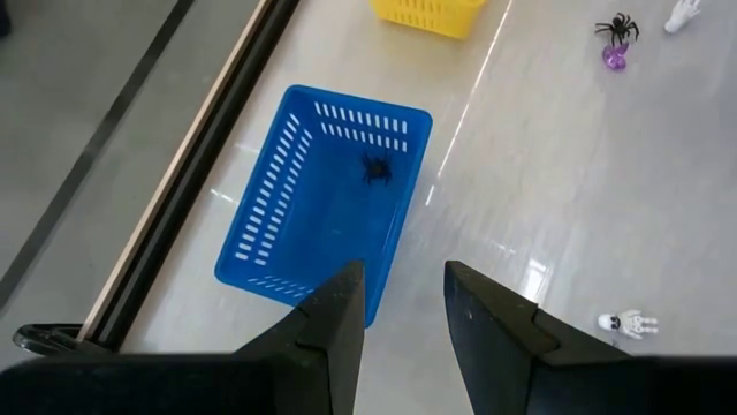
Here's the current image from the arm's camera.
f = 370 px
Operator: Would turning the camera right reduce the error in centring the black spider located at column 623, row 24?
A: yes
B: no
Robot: A
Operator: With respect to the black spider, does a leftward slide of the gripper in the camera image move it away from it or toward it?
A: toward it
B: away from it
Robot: B
